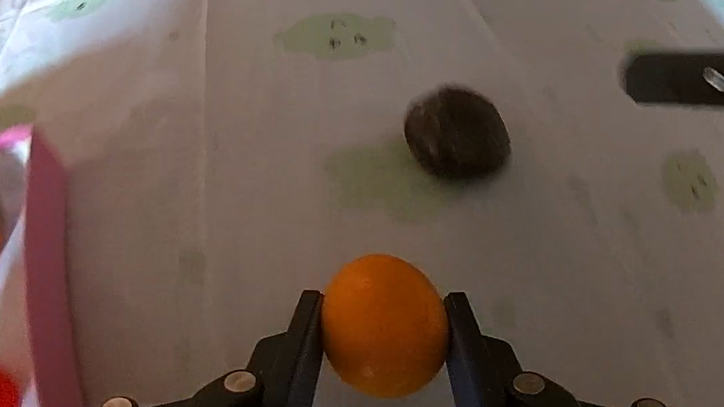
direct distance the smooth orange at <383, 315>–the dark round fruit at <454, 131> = 9.1 centimetres.
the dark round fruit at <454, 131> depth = 16.5 centimetres.
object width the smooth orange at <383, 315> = 3.2 centimetres.
